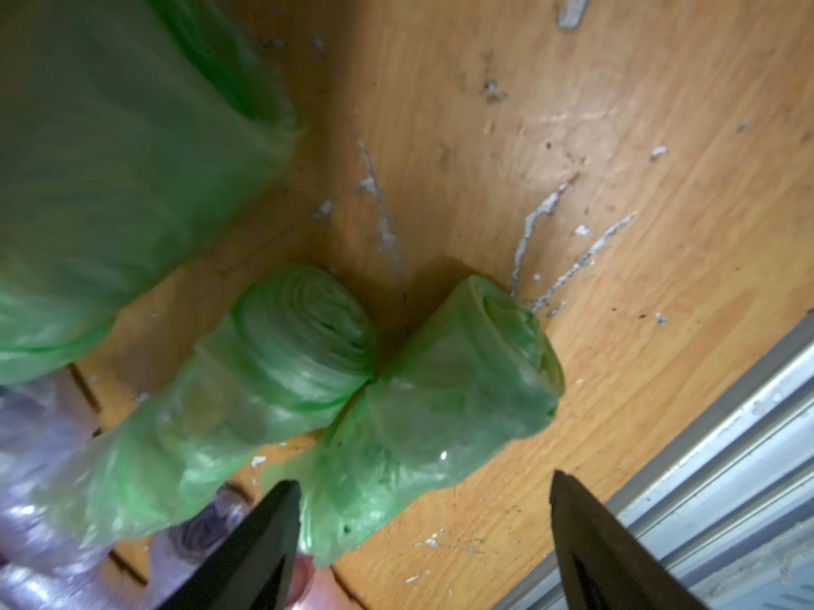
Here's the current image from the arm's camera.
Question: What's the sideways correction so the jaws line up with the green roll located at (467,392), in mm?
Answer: right by 10 mm

